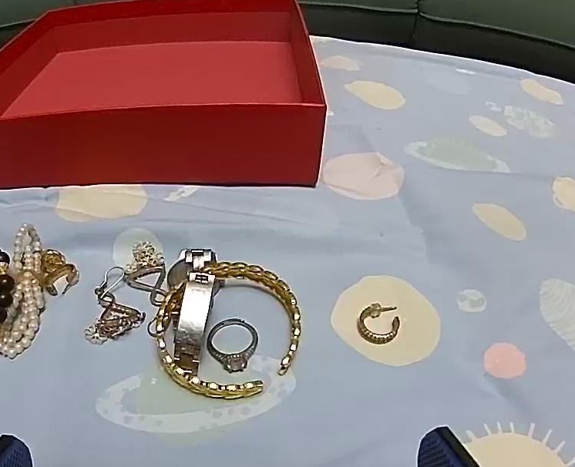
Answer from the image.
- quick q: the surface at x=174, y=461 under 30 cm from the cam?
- Yes
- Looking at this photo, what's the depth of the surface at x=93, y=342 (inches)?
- About 7.0 in
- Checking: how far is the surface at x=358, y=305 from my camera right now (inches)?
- About 8.0 in
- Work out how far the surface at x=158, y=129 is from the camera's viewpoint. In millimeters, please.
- About 233 mm
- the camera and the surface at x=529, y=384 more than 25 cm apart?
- No
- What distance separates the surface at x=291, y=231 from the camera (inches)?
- About 9.2 in
